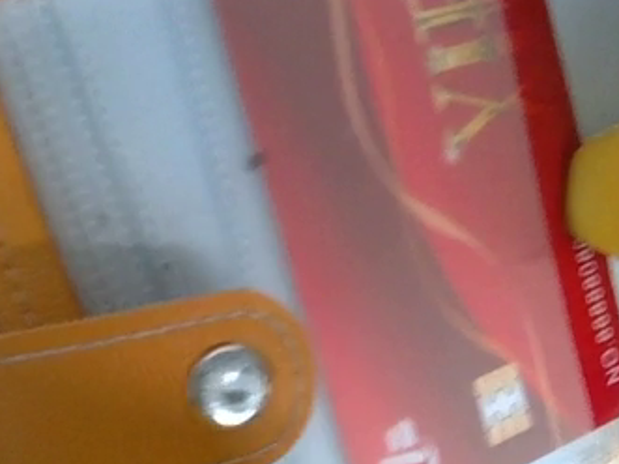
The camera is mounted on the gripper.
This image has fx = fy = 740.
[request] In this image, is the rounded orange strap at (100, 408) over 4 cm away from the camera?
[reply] Yes.
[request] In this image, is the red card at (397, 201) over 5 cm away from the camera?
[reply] Yes.
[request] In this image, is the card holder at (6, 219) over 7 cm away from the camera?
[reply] Yes.
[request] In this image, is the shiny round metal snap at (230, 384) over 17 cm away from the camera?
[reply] No.
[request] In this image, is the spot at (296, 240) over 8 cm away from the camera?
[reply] Yes.
